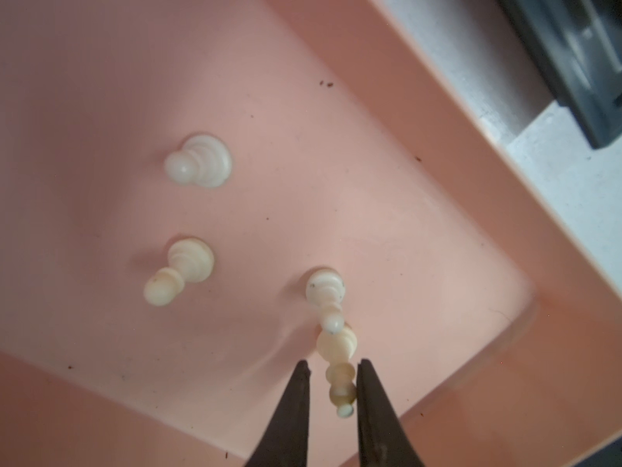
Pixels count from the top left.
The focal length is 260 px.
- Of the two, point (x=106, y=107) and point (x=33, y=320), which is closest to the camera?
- point (x=106, y=107)
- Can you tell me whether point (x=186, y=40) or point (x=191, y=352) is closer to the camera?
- point (x=186, y=40)
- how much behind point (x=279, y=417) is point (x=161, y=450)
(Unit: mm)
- about 66 millimeters
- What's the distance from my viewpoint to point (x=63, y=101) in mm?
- about 87 millimeters
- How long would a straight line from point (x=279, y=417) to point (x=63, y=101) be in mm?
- about 109 millimeters
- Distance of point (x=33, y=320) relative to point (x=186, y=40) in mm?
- about 123 millimeters
